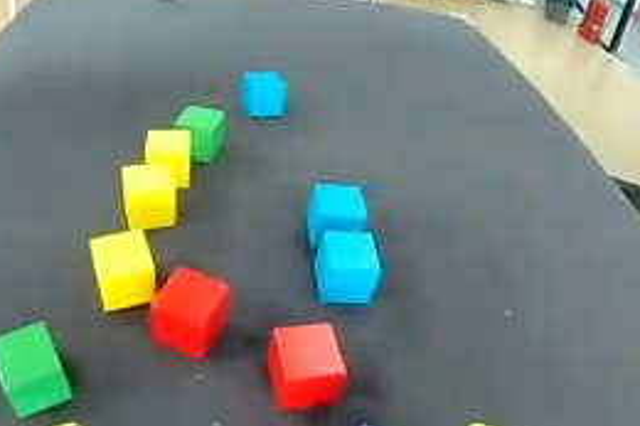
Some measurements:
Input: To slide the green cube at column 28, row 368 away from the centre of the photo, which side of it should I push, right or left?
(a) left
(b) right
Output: (b)
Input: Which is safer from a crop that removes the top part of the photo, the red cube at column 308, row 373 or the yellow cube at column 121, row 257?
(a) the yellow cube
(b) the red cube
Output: (b)
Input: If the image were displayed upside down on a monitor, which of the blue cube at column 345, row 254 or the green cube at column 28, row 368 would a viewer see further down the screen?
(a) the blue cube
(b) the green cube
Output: (a)
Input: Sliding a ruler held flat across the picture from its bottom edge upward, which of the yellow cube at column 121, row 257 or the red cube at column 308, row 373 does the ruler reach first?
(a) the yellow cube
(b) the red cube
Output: (b)
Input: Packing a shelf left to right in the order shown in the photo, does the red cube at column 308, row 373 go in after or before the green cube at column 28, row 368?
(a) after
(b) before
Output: (a)
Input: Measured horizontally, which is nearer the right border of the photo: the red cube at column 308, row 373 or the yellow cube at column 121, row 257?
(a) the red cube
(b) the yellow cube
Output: (a)
